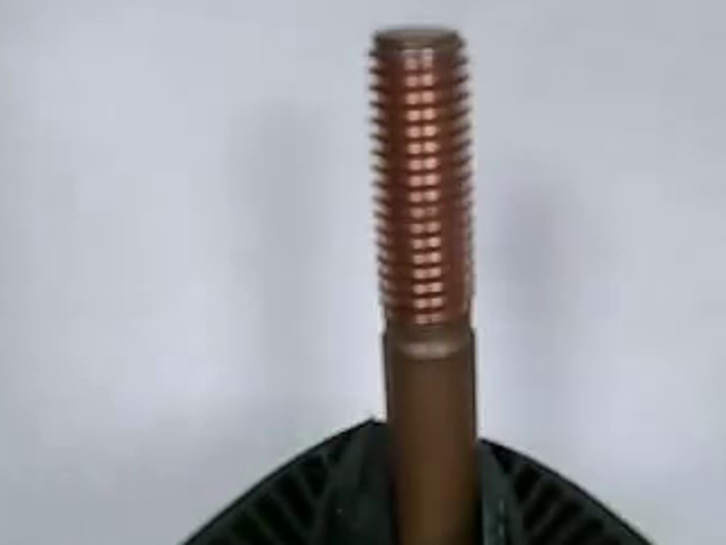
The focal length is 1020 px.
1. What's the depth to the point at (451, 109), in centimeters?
approx. 10.0 cm
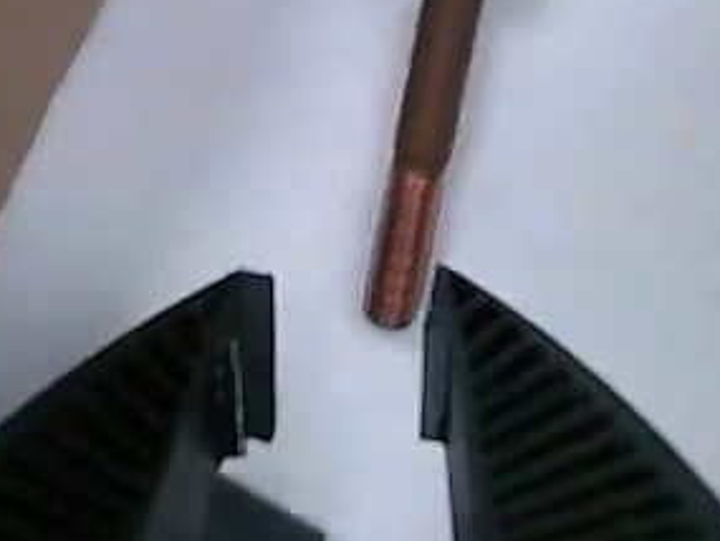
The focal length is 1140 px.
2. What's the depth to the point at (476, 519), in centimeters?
approx. 9.9 cm
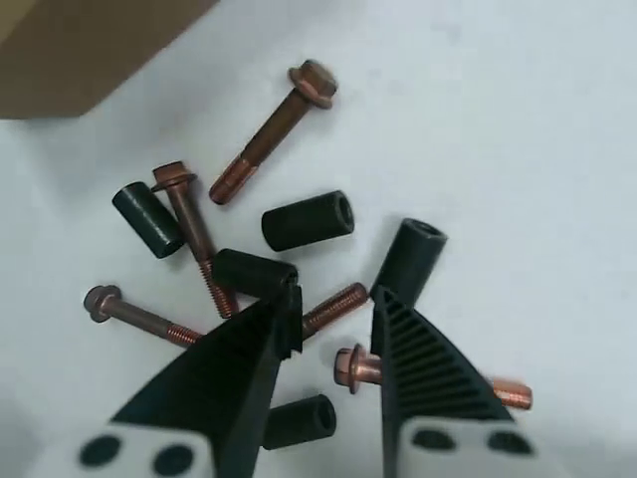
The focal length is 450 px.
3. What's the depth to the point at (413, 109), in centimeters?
approx. 16.0 cm
